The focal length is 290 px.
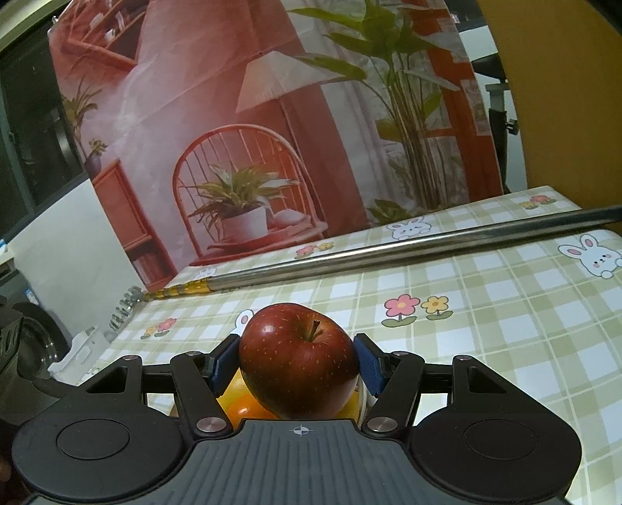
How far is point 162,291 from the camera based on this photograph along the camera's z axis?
63.7cm

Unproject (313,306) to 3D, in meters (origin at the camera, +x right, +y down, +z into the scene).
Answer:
(0.022, 0.048, 0.391)

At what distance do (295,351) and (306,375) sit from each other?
1.1cm

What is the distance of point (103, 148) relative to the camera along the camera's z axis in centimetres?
77.5

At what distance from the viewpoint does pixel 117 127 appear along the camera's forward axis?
2.405 ft

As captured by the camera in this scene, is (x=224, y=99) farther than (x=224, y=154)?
No

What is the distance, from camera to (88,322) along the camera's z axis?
1294mm

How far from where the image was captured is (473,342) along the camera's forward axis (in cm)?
22.8

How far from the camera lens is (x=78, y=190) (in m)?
1.126

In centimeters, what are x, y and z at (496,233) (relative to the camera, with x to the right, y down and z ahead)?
(26.7, -5.1, 32.2)

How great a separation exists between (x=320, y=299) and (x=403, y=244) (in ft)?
0.460

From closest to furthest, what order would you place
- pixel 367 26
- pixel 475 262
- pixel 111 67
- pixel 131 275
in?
pixel 475 262, pixel 367 26, pixel 111 67, pixel 131 275

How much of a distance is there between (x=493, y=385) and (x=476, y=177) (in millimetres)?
746

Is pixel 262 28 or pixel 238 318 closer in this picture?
pixel 238 318

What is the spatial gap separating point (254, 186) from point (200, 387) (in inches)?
29.60

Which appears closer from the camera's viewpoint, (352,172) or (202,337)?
(202,337)

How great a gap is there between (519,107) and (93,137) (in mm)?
1238

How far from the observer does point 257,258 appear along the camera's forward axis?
65.0cm

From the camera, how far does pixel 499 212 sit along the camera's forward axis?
15.92 inches

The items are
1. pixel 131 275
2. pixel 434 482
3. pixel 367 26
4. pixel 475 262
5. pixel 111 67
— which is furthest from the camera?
pixel 131 275

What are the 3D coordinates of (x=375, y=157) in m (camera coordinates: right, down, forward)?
(0.195, -0.283, 0.672)

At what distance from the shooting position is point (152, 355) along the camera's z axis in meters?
0.430

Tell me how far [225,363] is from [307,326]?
0.038 m
